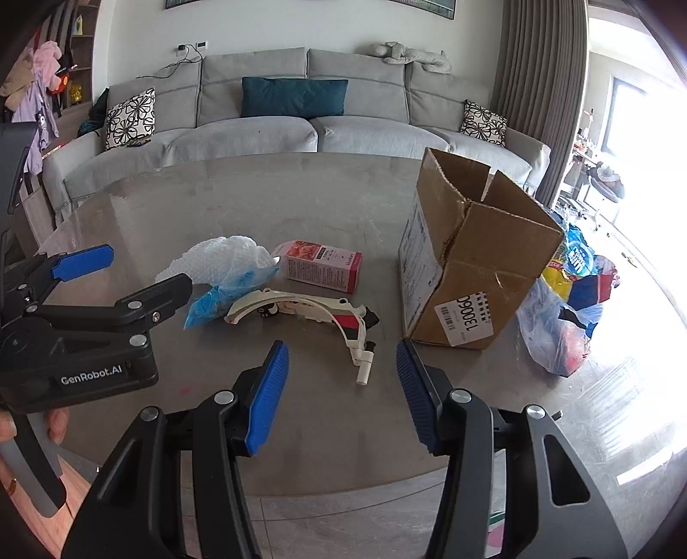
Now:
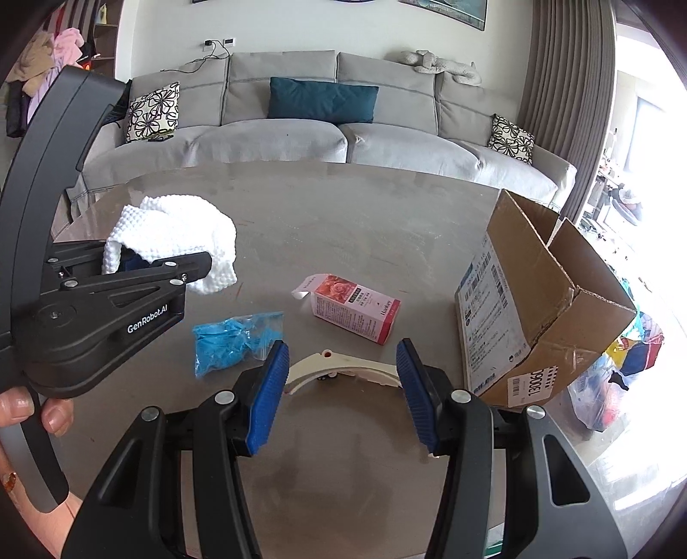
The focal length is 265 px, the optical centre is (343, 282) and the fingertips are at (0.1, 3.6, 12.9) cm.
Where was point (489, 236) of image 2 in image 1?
[417, 189]
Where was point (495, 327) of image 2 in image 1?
[419, 263]
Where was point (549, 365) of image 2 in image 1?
[474, 291]
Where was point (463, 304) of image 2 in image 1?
[402, 256]
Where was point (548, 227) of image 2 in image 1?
[483, 180]
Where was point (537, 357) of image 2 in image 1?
[455, 280]
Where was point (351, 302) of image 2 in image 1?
[318, 258]
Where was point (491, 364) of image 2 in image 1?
[417, 295]
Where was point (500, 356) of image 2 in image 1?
[423, 285]
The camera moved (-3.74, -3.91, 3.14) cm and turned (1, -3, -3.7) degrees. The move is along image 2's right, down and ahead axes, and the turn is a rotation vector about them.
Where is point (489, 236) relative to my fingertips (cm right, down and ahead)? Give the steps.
Match in image 1: (417, 189)
Lens distortion: too large to triangulate
Estimated depth ≈ 20.1 cm
Right of the camera ≈ 12.6 cm
Down from the camera ≈ -4.0 cm
Offset = (right, down, depth) − fingertips = (12.6, -4.0, 20.1) − (0.1, 3.6, 12.9) = (12.5, -7.6, 7.2) cm
Between the fingers? no
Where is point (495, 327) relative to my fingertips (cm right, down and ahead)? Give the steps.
Match in image 1: (419, 263)
Lens distortion: too large to triangulate
Estimated depth ≈ 16.4 cm
Right of the camera ≈ 10.8 cm
Down from the camera ≈ 3.2 cm
Offset = (right, down, depth) − fingertips = (10.8, 3.2, 16.4) − (0.1, 3.6, 12.9) = (10.7, -0.4, 3.5) cm
Between the fingers? no
